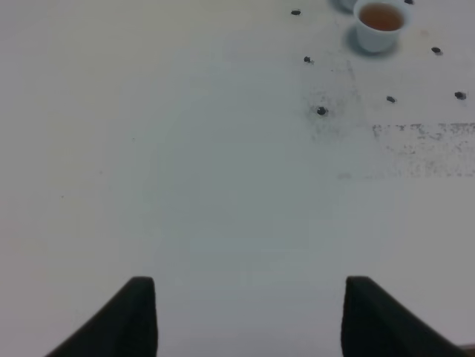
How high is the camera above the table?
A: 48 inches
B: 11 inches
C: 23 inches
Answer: B
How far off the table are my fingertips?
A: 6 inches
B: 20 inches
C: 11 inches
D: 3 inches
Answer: A
